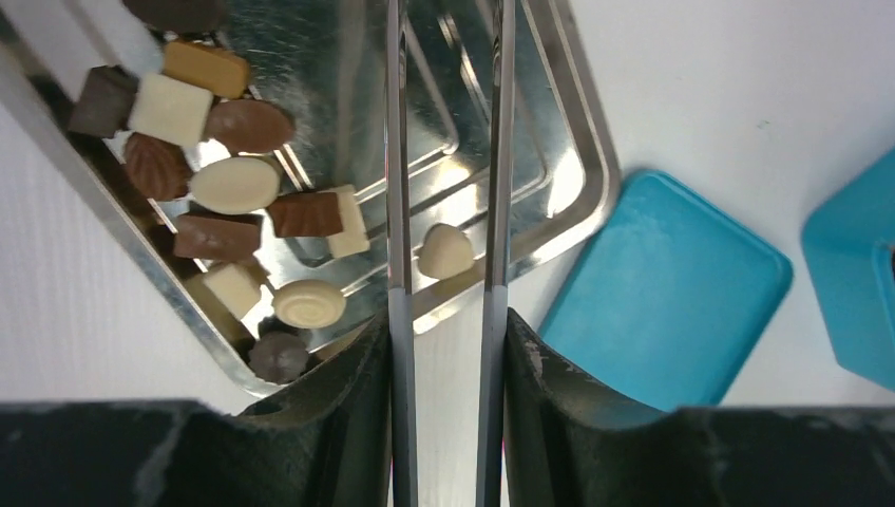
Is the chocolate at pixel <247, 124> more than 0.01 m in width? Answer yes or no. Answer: yes
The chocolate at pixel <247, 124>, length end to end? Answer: around 0.038 m
